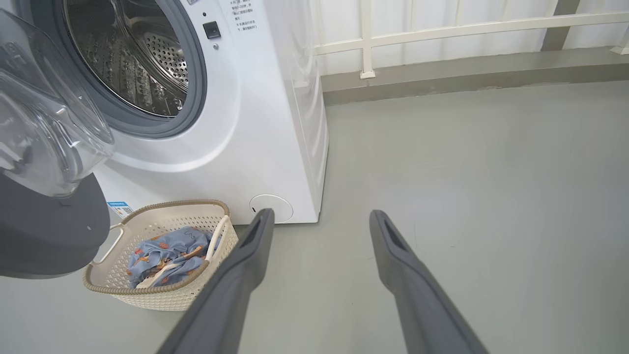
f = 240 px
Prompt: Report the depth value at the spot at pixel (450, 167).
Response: approximately 654 mm

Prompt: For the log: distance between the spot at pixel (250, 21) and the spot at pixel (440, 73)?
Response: approximately 963 mm

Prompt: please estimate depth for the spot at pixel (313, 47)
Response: approximately 636 mm

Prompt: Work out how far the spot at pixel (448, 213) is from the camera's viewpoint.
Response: approximately 540 mm

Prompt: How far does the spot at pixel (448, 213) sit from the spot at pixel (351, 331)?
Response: approximately 330 mm

